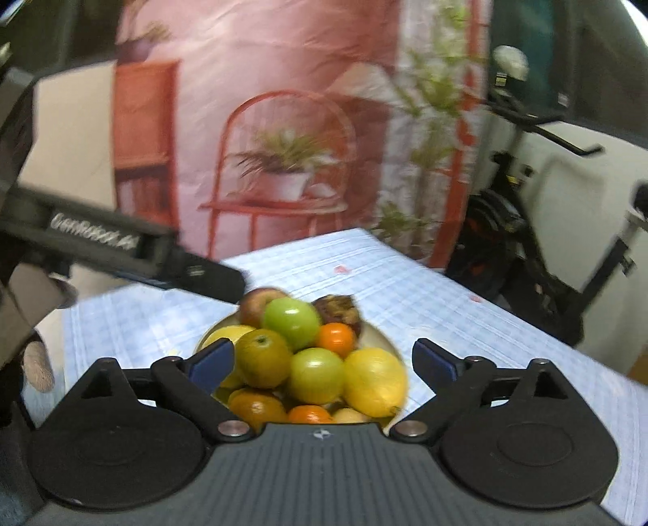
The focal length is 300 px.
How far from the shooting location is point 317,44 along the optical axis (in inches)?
27.00

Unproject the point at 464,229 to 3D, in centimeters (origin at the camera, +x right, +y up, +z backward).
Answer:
(61.9, 16.7, -120.2)

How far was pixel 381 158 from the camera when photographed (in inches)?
36.29

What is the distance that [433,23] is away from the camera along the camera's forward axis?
0.72 meters

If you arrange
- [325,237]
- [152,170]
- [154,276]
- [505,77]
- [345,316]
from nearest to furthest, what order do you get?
1. [154,276]
2. [345,316]
3. [325,237]
4. [152,170]
5. [505,77]

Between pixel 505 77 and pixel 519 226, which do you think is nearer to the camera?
pixel 519 226

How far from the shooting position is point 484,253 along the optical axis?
1096mm

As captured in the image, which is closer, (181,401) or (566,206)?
(181,401)

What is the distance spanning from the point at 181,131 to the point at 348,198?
0.55 metres

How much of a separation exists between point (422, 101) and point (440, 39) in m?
0.26

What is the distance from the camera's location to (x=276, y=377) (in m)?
0.18

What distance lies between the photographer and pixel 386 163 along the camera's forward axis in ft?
3.06

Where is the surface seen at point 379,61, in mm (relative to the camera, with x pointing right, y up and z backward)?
(177, 632, -756)

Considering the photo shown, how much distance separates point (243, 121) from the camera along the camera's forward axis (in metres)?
0.75

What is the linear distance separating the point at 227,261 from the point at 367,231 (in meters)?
0.66

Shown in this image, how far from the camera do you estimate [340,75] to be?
0.75 metres

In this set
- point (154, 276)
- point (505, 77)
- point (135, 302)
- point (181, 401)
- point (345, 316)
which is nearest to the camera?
point (181, 401)

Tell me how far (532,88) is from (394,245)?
1.21 m

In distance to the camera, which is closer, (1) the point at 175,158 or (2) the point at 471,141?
(1) the point at 175,158

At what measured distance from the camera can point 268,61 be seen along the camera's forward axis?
2.223 ft

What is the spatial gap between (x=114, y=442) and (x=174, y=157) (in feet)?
2.78

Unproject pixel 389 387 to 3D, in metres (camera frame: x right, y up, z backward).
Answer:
(0.050, -0.088, -0.209)

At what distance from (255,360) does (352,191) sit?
2.755 ft
